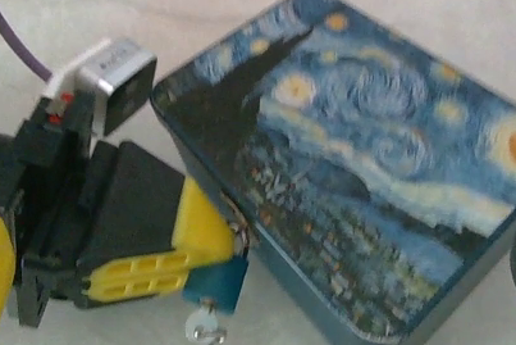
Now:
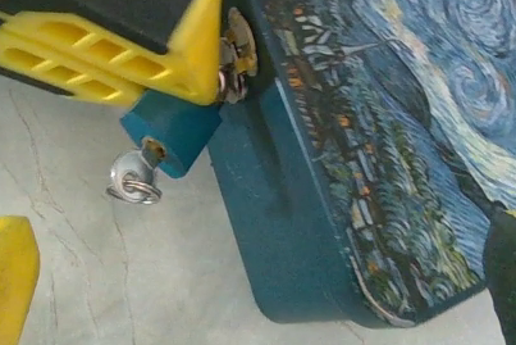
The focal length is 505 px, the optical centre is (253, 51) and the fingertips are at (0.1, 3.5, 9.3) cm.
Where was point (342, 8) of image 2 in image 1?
[282, 153]
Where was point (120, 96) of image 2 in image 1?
[182, 282]
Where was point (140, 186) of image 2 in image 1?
[207, 333]
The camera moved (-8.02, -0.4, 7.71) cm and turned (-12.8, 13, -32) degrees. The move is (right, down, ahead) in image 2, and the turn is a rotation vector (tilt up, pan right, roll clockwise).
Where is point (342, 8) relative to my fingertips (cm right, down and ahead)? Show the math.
Same point in image 1: (282, 153)
Lens distortion: small
Corrected for the turn = (282, 153) rotated by (12.8, -13, 32) degrees = (144, 13)
Shift in x = 144 - 342 = -198 px
Pixels from centre = 144 - 253 = -109 px
Depth = (focal length * move right - pixels from centre * move ahead) / shift = (505 * (-8.02) - (-109) * 7.71) / (-198) = (-4050.1 - (-840.39)) / (-198) = -3209.71 / (-198) = 16.2 cm
Right of the camera = (x - centre x) * depth / focal length = (342 - 253) * 16.2 / 505 = 2.9 cm
Down from the camera = (y - centre y) * depth / focal length = (8 - 51) * 16.2 / 505 = -1.4 cm
Offset = (right, down, depth) - fingertips = (2.9, -1.4, 16.2) - (0.1, 3.5, 9.3) = (2.8, -4.9, 6.9) cm
Would closing now pinch that exact spot? no
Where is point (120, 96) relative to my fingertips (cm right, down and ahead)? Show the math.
Same point in image 1: (182, 282)
Lens distortion: small
Corrected for the turn = (182, 282) rotated by (12.8, -13, 32) degrees = (-13, 71)
Shift in x = -13 - 120 = -133 px
Pixels from centre = -13 - 253 = -266 px
Depth = (focal length * move right - pixels from centre * move ahead) / shift = (505 * (-8.02) - (-266) * 7.71) / (-133) = (-4050.1 - (-2050.86)) / (-133) = -1999.24 / (-133) = 15.0 cm
Right of the camera = (x - centre x) * depth / focal length = (120 - 253) * 15.0 / 505 = -4.0 cm
Down from the camera = (y - centre y) * depth / focal length = (96 - 51) * 15.0 / 505 = 1.3 cm
Offset = (right, down, depth) - fingertips = (-4.0, 1.3, 15.0) - (0.1, 3.5, 9.3) = (-4.1, -2.2, 5.7) cm
Would closing now pinch that exact spot? no
